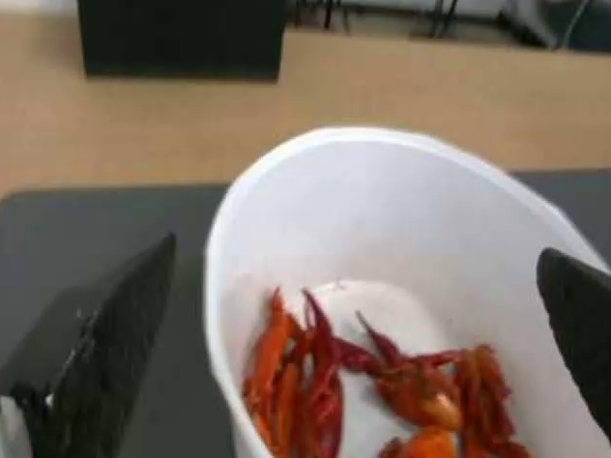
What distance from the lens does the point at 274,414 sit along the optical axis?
0.920 ft

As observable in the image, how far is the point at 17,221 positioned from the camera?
36.4cm

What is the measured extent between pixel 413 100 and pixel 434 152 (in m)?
0.305

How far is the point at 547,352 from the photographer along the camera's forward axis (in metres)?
0.284

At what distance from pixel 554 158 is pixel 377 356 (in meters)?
0.389

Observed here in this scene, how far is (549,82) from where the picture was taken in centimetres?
74.6

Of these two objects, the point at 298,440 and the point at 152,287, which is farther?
the point at 298,440

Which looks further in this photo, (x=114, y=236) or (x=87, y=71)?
(x=87, y=71)

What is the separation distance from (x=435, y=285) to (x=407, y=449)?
4.55 inches

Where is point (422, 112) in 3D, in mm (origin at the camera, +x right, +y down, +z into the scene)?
(150, -110, 600)

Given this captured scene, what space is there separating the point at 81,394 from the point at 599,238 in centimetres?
53.2

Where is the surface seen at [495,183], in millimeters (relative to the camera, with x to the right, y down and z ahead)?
(129, -23, 316)

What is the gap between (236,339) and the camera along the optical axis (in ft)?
0.939

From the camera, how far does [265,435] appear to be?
0.873 ft

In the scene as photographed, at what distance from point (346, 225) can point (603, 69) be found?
29.21 inches

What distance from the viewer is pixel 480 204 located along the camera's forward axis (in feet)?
1.063

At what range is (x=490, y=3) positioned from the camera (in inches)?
127.13

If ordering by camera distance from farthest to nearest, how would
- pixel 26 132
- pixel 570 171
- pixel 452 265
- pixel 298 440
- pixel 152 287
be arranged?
pixel 570 171 > pixel 26 132 > pixel 452 265 > pixel 298 440 > pixel 152 287

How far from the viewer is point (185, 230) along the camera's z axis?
389 millimetres

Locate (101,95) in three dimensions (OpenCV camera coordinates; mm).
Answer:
(-212, -105, 503)

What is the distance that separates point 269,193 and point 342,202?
0.060 metres

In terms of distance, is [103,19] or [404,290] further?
[103,19]

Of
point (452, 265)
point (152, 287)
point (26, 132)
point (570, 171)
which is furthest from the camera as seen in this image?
point (570, 171)
